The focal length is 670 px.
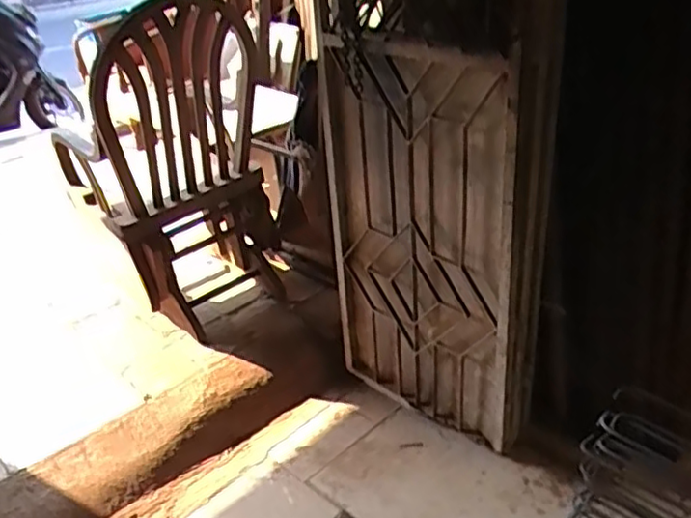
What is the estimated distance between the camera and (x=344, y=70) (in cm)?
181.0

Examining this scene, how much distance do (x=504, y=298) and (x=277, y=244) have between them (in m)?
1.37

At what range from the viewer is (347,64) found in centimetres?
178.9

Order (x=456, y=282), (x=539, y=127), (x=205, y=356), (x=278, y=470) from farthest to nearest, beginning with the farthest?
(x=205, y=356), (x=278, y=470), (x=456, y=282), (x=539, y=127)

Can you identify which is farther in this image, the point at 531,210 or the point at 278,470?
the point at 278,470

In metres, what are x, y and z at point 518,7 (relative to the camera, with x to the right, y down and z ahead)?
(0.340, -0.493, 1.318)

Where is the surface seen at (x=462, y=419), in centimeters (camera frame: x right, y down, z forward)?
(35.9, 49.2, 205.9)

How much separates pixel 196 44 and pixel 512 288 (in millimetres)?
1327

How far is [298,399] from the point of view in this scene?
2.28 metres

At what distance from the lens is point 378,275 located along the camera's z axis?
199.9 centimetres

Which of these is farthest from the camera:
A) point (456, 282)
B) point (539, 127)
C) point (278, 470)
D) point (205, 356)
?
point (205, 356)

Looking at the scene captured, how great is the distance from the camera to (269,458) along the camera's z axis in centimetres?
204.6

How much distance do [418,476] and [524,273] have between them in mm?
689

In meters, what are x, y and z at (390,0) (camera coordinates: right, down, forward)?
(0.112, -0.646, 1.682)

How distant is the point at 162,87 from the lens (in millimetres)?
2677

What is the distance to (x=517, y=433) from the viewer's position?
1.93 m

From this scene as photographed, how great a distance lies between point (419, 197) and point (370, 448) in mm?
791

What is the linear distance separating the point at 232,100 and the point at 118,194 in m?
0.54

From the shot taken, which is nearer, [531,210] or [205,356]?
[531,210]

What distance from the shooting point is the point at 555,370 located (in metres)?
1.90

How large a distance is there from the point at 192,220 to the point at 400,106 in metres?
0.97

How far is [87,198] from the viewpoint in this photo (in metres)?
2.42
